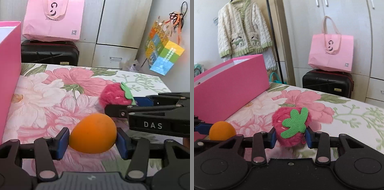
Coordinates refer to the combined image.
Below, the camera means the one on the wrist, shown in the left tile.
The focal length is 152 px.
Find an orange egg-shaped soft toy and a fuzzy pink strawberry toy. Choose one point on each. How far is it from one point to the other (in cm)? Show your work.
Orange egg-shaped soft toy: at (92, 133), depth ≈ 12.7 cm
Fuzzy pink strawberry toy: at (114, 94), depth ≈ 21.6 cm
Gap in the image plane ≈ 4.7 cm
Depth gap = 21.6 − 12.7 = 8.9 cm
Straight-line distance = √(gap in the image plane² + depth gap²) = √(4.7² + 8.9²) = 10.1 cm
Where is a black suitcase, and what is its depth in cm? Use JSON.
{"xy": [49, 52], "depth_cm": 72.4}
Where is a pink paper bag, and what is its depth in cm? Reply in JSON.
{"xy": [53, 19], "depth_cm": 69.9}
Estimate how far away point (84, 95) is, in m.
0.277
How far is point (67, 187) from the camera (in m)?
0.050
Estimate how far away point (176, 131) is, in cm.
11.8
